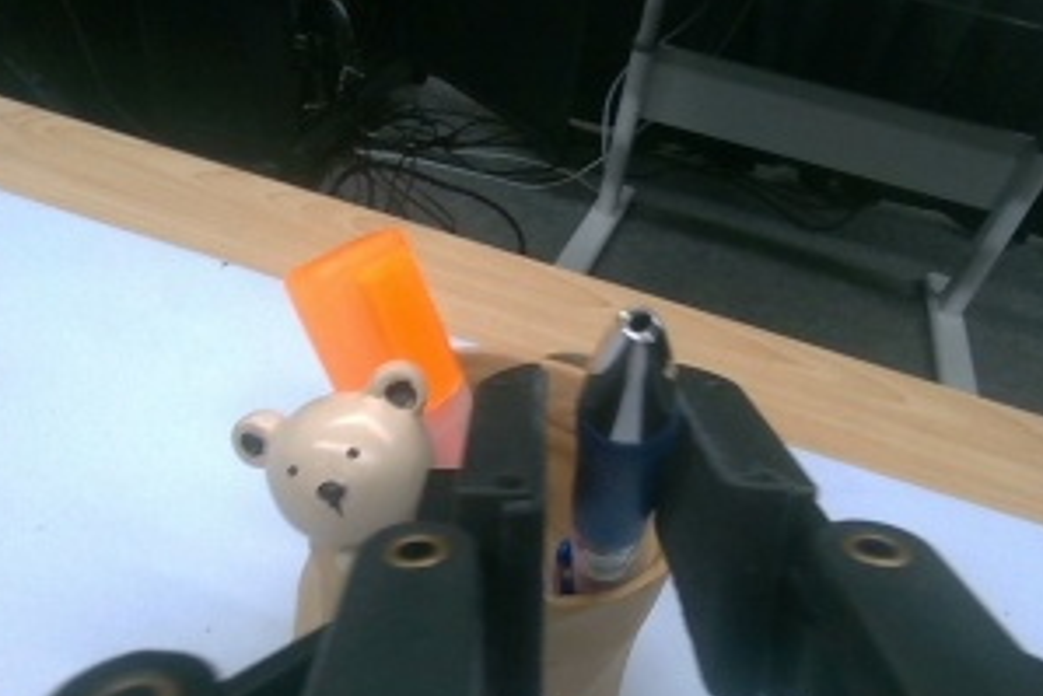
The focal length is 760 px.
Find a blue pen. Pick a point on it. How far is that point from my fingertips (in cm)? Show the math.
Where the fingertips would meet: at (582, 425), depth ≈ 11.2 cm
Blue pen: at (628, 400), depth ≈ 8.4 cm
Forward = object depth - fingertip depth = 8.4 - 11.2 = -2.8 cm
Right of the fingertips ≈ 0.3 cm
Down from the fingertips ≈ -0.4 cm
Straight-line distance = √(forward² + right² + down²) = √((-2.8)² + 0.3² + (-0.4)²) = 2.8 cm
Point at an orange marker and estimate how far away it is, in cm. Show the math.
Pixel: (358, 292)
Edge pixels: (332, 385), (444, 336)
Span in the image = √((444 - 332)² + (385 - 336)²) = 122 px
Real span ≈ 2.4 cm
Depth = focal length · real span / span in the image = 760 · 2.4 / 122 = 15.0 cm
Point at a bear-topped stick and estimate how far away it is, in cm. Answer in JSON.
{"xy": [344, 456], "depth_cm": 11.8}
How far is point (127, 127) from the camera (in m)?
1.325
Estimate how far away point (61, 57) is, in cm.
119.8
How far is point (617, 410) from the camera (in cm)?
8.5
